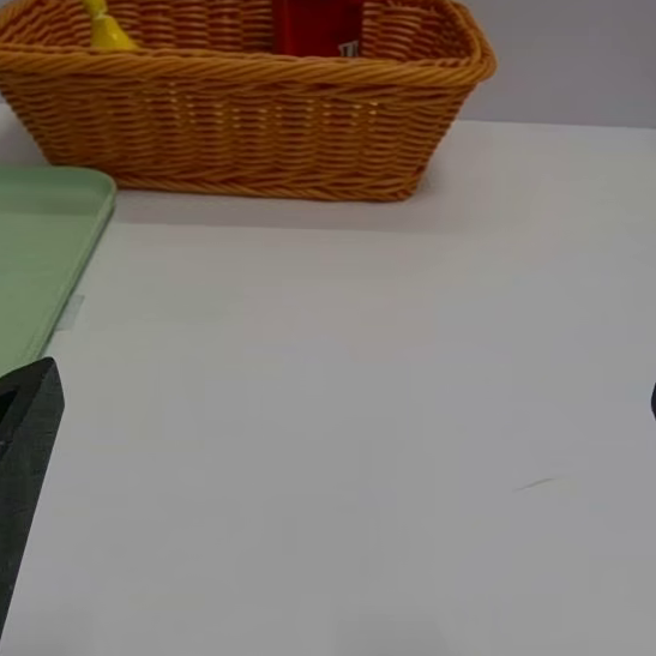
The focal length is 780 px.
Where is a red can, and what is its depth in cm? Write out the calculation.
Location: (306, 31)
Edge pixels: (274, 18), (362, 18)
Size in pixels = 362 - 274 = 88 px
Physical size ~ 5.4 cm
Distance from the camera = focal length * physical size / size in pixels = 780 * 5.4 / 88 = 47.9 cm
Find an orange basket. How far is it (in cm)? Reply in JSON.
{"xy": [199, 113], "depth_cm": 42.8}
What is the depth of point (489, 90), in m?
0.590
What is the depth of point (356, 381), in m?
0.329
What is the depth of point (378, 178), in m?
0.459
